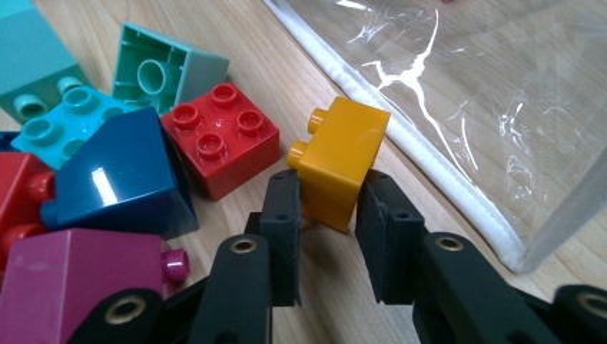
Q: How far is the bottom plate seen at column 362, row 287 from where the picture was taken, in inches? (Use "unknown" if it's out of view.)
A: unknown
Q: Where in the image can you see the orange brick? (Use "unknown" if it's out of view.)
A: column 341, row 162
